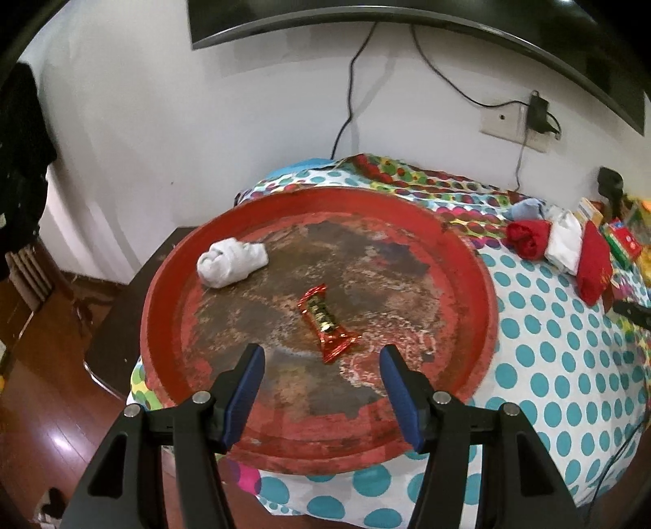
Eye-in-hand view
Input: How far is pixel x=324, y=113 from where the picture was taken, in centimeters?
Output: I'd estimate 39.8 cm.
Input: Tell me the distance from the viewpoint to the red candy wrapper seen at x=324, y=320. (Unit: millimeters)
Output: About 192 mm.
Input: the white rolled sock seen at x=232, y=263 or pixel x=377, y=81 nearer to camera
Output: The white rolled sock seen at x=232, y=263 is closer.
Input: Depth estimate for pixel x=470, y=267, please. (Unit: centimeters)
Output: The depth is 21.0 cm.
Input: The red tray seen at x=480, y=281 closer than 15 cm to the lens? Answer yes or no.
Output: No
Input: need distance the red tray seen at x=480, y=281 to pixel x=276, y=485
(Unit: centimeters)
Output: Roughly 22.8 cm in a straight line.
